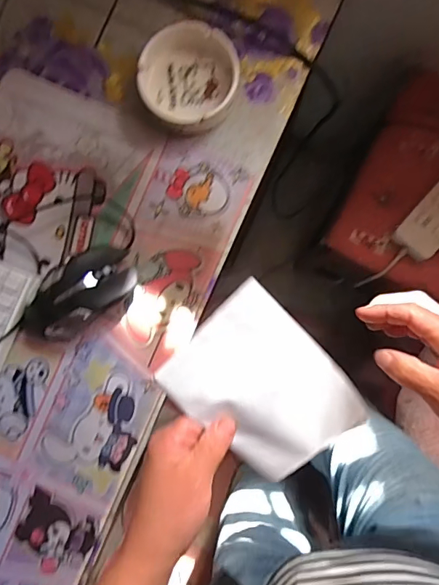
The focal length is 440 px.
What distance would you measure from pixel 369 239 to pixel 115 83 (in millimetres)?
440

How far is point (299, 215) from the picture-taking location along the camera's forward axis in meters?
1.082

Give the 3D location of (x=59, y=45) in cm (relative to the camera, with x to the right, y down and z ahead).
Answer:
(-17.0, -26.3, 46.7)

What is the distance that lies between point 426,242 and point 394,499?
376 mm

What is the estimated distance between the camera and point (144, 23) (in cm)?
46.7

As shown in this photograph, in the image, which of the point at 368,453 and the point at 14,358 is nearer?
the point at 14,358

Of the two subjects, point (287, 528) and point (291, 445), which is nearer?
point (291, 445)

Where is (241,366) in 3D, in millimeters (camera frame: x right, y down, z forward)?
(17, 56, 333)

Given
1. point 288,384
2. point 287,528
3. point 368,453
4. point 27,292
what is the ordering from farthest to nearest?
1. point 287,528
2. point 368,453
3. point 27,292
4. point 288,384

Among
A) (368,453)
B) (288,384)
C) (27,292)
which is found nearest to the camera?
(288,384)

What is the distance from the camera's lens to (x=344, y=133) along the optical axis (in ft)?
3.251

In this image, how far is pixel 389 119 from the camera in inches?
28.93

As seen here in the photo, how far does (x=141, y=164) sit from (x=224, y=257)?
0.129 meters

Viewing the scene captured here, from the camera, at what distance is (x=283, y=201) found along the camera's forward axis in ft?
3.447

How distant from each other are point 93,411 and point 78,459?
50mm

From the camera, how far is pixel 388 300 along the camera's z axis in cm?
35.2

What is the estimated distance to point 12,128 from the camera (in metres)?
0.463

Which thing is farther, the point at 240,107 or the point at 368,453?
the point at 368,453

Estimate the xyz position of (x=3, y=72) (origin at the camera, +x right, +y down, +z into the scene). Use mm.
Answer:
(-228, -232, 463)

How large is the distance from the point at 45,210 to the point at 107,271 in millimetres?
103

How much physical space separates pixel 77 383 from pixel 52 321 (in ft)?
0.243

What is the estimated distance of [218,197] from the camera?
1.497 ft

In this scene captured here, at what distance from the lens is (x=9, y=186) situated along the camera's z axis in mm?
463
